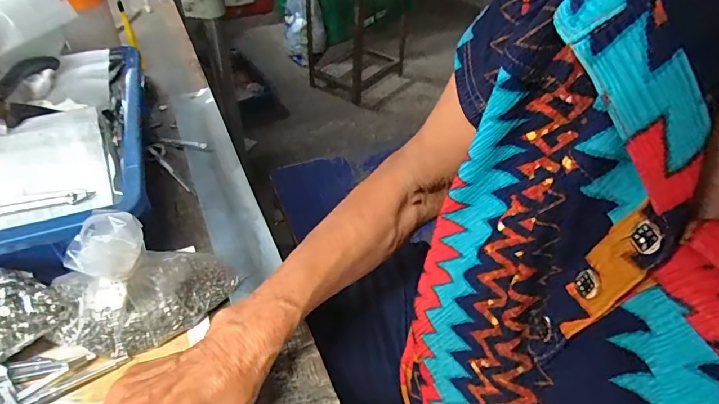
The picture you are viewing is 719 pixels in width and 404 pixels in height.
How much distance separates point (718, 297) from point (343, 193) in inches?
43.93

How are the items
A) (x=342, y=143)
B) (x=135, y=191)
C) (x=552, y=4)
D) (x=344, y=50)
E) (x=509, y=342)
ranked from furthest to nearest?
(x=344, y=50) > (x=342, y=143) > (x=135, y=191) > (x=509, y=342) > (x=552, y=4)

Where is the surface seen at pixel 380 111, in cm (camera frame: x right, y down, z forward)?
(7.3, -35.4, 172.6)

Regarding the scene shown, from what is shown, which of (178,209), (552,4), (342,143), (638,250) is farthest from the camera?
(342,143)

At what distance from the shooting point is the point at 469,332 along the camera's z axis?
0.271m

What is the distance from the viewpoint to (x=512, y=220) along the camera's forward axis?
24.7cm

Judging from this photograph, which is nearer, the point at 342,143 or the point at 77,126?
the point at 77,126

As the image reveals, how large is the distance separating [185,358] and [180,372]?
0.034ft

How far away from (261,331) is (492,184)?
0.533 feet

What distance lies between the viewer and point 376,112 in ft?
5.639

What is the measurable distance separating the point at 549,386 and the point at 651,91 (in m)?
0.141

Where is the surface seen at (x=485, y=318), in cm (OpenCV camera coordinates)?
(7.1, 6.7, 26.2)

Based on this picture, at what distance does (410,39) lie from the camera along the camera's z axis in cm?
192.1

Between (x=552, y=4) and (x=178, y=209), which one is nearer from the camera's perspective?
(x=552, y=4)

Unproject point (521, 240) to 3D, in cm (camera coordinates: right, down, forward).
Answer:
(8.4, 2.0, 24.4)

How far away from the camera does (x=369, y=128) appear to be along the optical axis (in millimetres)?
1659

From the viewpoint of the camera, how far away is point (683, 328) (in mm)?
170

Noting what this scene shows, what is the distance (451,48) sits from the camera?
2040 millimetres

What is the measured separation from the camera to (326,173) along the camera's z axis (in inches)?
49.79

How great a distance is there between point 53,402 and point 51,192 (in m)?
0.151

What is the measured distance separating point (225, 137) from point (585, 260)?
400mm

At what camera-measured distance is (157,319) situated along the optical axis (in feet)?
1.013

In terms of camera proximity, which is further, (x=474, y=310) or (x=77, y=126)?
(x=77, y=126)
